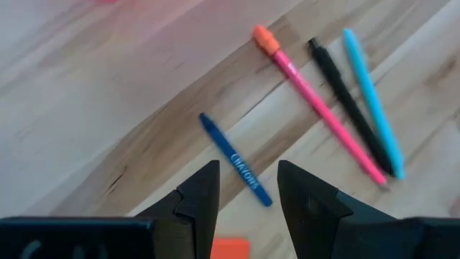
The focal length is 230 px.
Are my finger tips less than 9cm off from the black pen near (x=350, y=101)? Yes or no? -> no
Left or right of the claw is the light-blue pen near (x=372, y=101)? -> Right, judging by the image.
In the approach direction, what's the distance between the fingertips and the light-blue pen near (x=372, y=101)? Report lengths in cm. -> Close to 10.9cm.
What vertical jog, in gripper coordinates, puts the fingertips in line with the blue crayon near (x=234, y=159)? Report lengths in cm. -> Move 2.6cm down.
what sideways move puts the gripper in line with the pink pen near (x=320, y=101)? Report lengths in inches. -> It's 2.5in right.
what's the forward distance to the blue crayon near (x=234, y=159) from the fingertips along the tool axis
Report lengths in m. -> Close to 0.065m.
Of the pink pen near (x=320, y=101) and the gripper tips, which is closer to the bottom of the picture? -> The gripper tips are closer to the bottom edge than the pink pen near (x=320, y=101).
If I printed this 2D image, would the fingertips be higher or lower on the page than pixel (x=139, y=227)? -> In the 2D image, the fingertips appear higher than pixel (x=139, y=227).
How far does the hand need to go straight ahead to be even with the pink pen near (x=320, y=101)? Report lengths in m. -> Still 0.095m.
